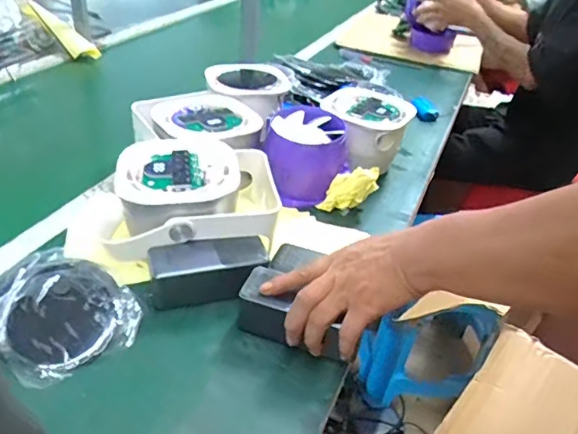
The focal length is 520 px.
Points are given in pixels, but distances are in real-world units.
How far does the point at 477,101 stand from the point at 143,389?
220.9cm

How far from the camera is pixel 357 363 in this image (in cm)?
137.5

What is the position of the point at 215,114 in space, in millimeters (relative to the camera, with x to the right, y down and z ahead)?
(-108, -150, 764)

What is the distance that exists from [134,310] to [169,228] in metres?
0.10

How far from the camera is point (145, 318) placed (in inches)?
21.69

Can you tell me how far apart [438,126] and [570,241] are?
759 mm

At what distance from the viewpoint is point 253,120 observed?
75.9 centimetres

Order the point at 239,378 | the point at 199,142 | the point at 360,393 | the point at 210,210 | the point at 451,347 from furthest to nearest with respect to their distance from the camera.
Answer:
1. the point at 451,347
2. the point at 360,393
3. the point at 199,142
4. the point at 210,210
5. the point at 239,378

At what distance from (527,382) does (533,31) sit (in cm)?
119.9

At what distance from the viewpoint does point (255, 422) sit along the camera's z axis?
473mm

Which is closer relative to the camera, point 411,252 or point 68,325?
point 411,252

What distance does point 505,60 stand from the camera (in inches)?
58.02

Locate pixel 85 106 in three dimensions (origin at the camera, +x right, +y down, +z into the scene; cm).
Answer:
(-46.5, -25.1, 118.2)

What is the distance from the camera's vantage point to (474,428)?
579 millimetres

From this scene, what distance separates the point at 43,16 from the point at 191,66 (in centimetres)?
37.0

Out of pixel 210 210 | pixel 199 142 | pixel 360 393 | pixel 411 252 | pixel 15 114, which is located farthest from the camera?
pixel 360 393

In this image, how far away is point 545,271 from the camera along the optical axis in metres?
0.33

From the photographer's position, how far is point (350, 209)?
2.555 feet

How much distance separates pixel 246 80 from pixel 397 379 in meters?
0.85

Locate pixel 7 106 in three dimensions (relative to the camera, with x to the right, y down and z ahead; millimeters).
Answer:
(-603, -237, 1107)

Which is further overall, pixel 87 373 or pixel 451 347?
pixel 451 347

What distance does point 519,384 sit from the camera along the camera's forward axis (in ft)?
1.97

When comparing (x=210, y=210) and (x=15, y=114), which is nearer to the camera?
(x=210, y=210)
